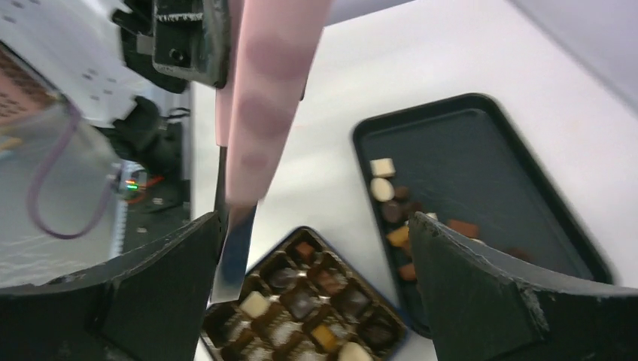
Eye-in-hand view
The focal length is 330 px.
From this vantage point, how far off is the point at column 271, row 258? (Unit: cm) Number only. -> 41.0
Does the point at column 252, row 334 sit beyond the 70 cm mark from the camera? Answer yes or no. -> no
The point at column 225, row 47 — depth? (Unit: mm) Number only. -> 103
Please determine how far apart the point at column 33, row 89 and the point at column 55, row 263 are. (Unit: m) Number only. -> 0.462
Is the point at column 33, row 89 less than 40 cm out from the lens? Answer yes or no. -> no
